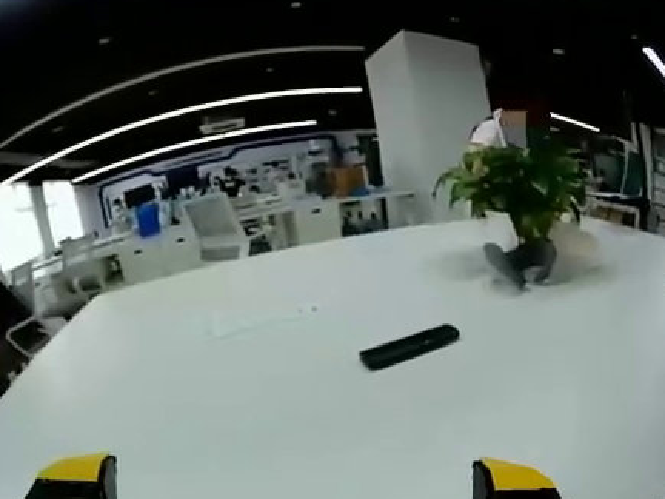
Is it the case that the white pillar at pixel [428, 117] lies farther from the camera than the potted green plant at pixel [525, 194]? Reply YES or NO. YES.
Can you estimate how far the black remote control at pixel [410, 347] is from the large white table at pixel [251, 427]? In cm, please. 23.5 cm.
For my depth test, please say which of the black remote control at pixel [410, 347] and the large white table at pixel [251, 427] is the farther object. The black remote control.
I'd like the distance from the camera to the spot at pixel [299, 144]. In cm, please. 509.6 cm.
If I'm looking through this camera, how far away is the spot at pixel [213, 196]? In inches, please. 77.1 in.
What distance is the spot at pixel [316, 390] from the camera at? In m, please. 0.369 m.
